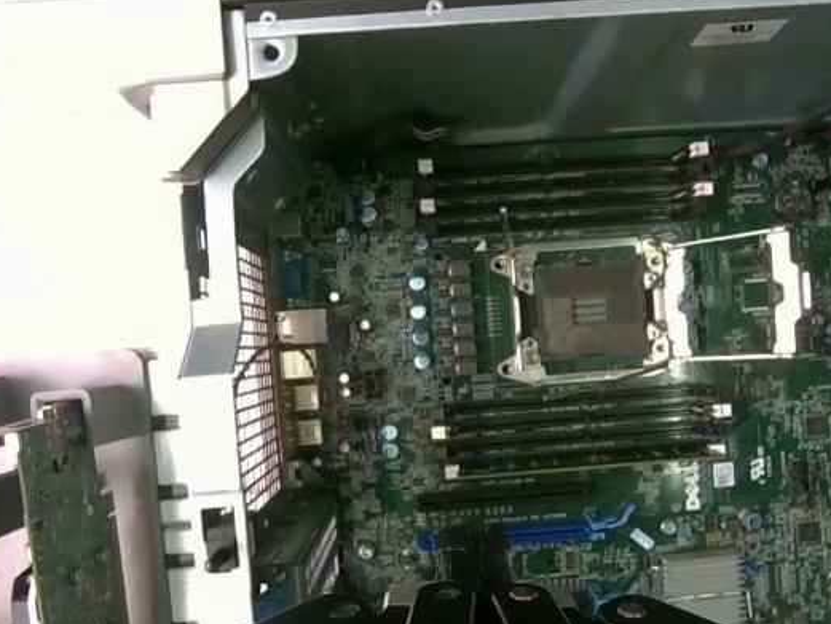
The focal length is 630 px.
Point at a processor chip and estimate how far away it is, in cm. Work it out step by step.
Location: (592, 308)
Edges: (538, 312), (645, 306)
Apparent size = √((645 − 538)² + (312 − 306)²) = 107 px
Actual size ≈ 5.8 cm
Depth = focal length × actual size / apparent size = 630 × 5.8 / 107 = 34.1 cm
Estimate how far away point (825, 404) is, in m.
0.34
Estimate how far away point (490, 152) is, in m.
0.34
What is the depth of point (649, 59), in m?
0.25
